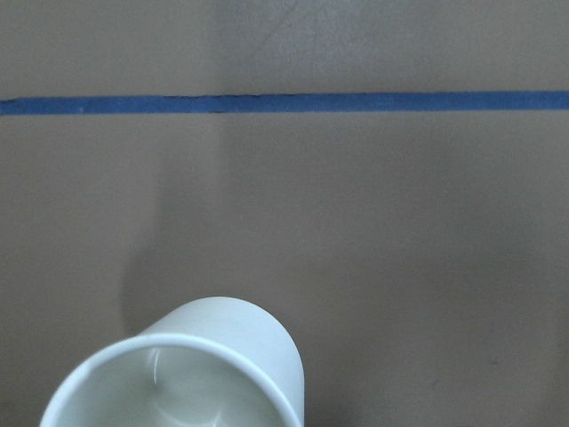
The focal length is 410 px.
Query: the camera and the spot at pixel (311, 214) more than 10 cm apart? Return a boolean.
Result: true
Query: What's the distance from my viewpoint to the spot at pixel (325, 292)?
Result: About 22.2 cm.
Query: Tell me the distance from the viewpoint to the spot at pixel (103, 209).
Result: Maybe 22.9 cm.
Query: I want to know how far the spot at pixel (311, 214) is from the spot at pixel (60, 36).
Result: About 17.2 cm.
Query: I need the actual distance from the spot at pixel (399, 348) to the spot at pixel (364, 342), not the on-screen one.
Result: Somewhere around 1.9 cm.
